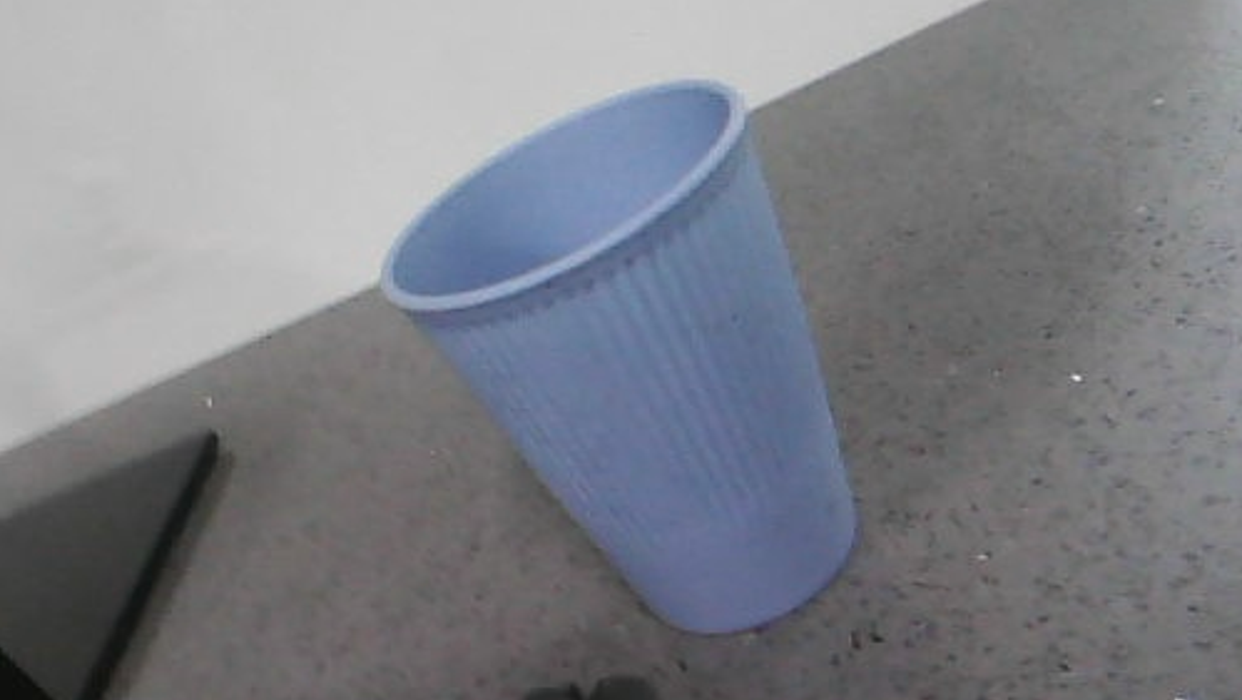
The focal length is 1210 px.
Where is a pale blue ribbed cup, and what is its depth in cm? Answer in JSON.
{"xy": [603, 275], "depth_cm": 21.7}
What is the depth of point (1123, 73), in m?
0.42
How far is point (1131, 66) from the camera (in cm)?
42.2
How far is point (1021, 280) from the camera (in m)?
0.35
